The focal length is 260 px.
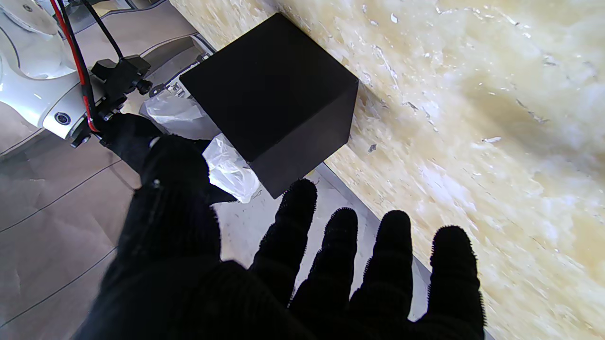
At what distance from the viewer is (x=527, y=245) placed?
232 mm

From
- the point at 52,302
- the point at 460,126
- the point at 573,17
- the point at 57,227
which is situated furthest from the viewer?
the point at 57,227

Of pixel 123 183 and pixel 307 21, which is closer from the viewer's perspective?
pixel 307 21

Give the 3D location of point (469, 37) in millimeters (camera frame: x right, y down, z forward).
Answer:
(101, -80, 158)

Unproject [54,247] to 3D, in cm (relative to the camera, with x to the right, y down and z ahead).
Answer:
(-55.7, 17.5, 56.6)

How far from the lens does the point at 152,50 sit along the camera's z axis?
2.645 feet

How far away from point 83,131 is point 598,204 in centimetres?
42.5

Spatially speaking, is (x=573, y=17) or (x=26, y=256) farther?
(x=26, y=256)

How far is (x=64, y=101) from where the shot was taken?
9.47 inches

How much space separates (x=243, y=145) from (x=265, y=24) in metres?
0.162

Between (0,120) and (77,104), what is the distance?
813 mm

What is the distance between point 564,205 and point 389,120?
157mm

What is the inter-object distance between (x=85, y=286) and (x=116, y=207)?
175 mm

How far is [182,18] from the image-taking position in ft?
2.890

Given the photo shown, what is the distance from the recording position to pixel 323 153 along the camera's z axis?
381 millimetres

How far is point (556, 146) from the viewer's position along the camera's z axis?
0.514 feet

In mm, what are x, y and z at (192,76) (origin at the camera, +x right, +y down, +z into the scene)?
(-125, -107, 296)

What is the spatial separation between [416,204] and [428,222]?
0.113 ft

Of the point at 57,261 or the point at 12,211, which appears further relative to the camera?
the point at 12,211

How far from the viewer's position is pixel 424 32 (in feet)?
0.590

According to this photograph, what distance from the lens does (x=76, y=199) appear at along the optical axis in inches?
24.64

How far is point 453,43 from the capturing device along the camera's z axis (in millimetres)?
169

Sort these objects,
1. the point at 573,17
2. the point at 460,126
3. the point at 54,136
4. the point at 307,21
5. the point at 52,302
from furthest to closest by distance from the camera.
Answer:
1. the point at 54,136
2. the point at 52,302
3. the point at 307,21
4. the point at 460,126
5. the point at 573,17
